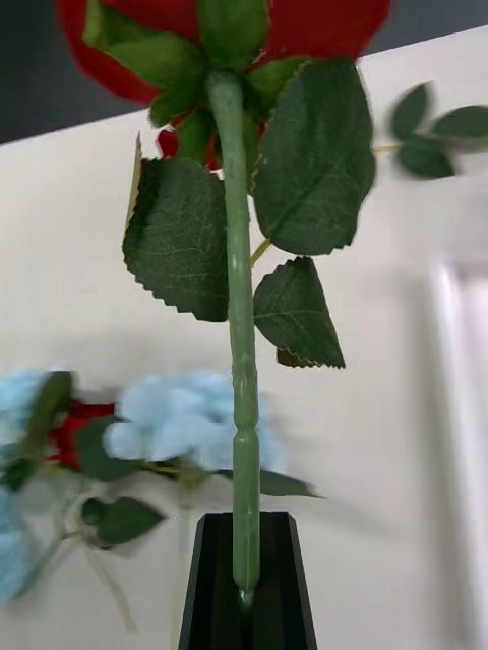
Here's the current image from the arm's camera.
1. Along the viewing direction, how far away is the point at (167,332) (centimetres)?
about 43.0 cm
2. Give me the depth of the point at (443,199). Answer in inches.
about 13.7 in
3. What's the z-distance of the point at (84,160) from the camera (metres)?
about 0.514 m
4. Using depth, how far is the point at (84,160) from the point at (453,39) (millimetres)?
about 429 mm
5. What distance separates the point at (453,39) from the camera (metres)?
about 0.367 m
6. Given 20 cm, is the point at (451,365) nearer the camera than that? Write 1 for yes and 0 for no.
0
